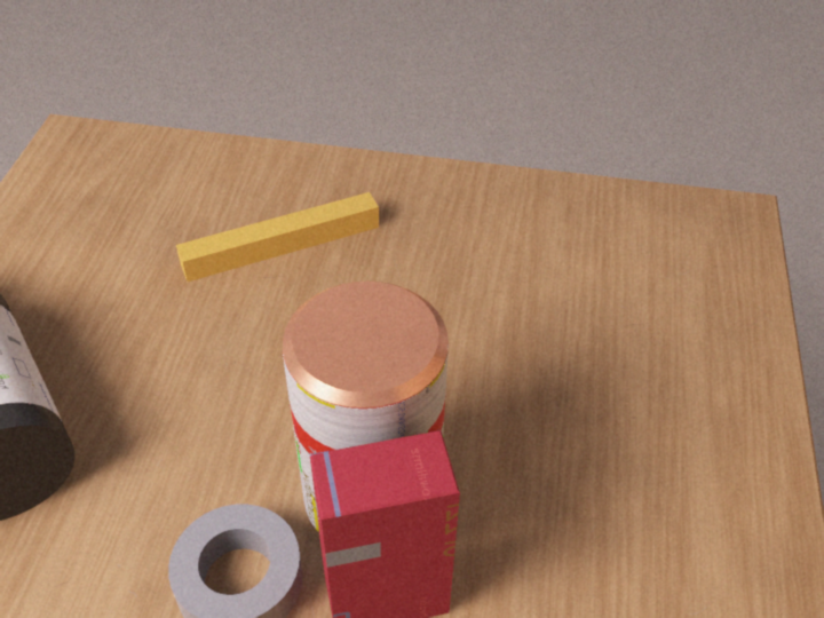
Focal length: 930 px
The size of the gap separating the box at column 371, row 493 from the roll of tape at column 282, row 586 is 11 millimeters.
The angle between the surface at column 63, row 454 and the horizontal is 90°.
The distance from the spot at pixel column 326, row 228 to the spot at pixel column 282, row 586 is 238 millimeters.
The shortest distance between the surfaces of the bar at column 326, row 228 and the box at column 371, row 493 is 211 millimeters.
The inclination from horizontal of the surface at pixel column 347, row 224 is 90°.
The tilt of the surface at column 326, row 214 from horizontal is 1°.
